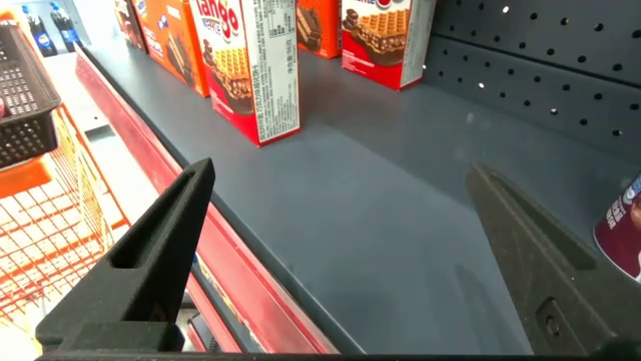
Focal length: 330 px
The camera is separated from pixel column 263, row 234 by 0.217 m.
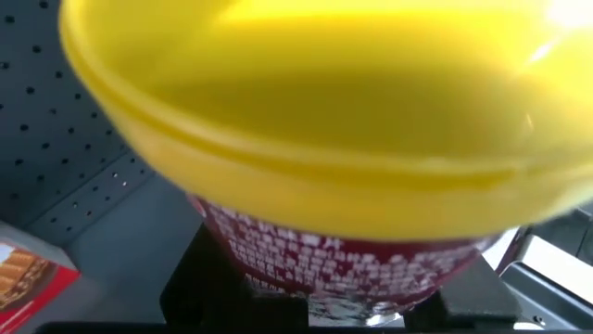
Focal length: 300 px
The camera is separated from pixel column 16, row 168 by 0.268 m.
